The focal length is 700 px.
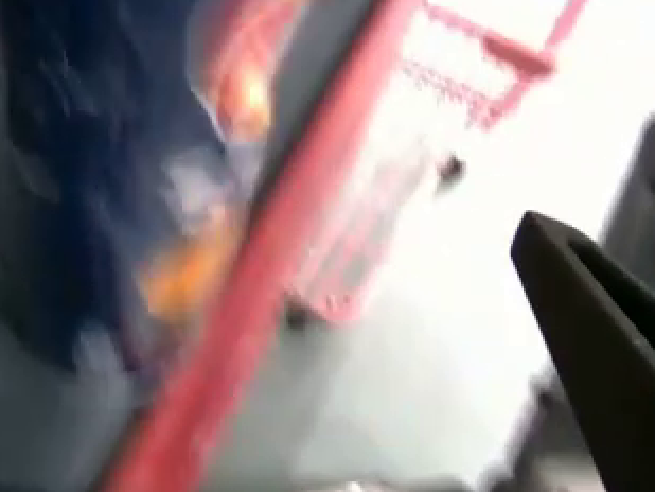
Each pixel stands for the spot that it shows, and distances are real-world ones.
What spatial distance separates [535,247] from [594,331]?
0.021 meters

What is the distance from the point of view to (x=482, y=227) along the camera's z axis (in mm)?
1629

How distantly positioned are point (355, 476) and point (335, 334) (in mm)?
277

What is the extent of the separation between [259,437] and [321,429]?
122 millimetres

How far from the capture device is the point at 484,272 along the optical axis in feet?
5.180

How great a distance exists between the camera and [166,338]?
0.211 metres

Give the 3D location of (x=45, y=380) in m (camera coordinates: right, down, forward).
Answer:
(-0.096, 0.046, 0.224)

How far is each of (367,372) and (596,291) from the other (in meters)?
1.301

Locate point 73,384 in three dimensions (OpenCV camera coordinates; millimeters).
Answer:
(-87, 48, 225)

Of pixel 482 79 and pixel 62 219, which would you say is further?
pixel 482 79

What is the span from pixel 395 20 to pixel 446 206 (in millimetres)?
1258

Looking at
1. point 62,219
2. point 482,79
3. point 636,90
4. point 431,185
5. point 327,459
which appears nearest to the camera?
point 62,219

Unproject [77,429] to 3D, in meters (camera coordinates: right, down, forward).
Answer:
(-0.083, 0.061, 0.218)

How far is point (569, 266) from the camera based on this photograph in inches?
4.84

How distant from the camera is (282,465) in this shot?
4.088 feet

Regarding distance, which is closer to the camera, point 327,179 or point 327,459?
point 327,179

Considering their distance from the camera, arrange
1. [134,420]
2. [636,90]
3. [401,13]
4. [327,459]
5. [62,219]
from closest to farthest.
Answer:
[62,219] → [134,420] → [401,13] → [327,459] → [636,90]

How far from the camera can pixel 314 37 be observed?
1.132ft

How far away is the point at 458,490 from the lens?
1118 millimetres

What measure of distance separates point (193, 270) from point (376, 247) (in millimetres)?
1287

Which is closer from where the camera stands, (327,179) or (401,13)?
(327,179)

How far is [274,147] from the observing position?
0.303 m

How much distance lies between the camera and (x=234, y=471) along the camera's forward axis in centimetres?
120.1
